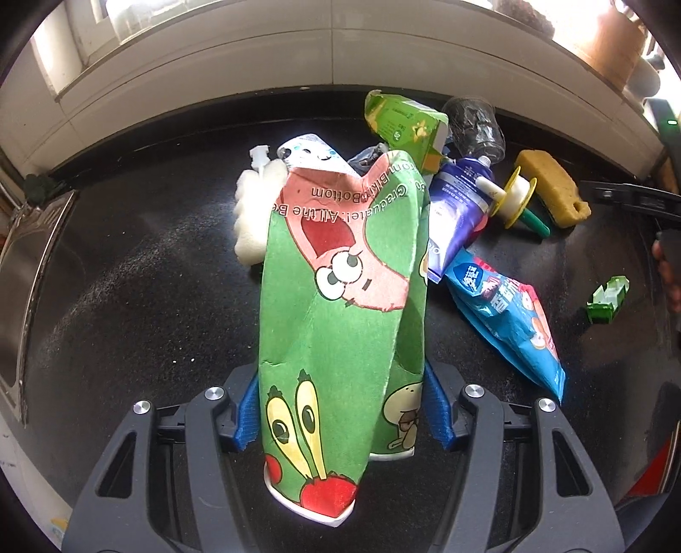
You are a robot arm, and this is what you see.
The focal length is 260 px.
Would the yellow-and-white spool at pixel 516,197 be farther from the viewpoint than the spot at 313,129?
No.
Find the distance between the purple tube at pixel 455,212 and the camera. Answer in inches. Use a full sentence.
From the lens, the purple tube at pixel 455,212 is about 6.8 in away.
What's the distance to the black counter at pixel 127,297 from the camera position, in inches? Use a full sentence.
From the viewpoint of this photo, the black counter at pixel 127,297 is 6.8 in away.
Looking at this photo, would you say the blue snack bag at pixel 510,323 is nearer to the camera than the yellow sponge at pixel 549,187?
Yes.
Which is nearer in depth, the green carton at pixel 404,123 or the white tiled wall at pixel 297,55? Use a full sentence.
Between the green carton at pixel 404,123 and the white tiled wall at pixel 297,55, the lens is nearest to the green carton.
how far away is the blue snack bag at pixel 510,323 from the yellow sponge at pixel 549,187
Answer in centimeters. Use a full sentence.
The 3D distance between the yellow sponge at pixel 549,187 and the blue snack bag at pixel 510,323 comes to 17.6 cm.
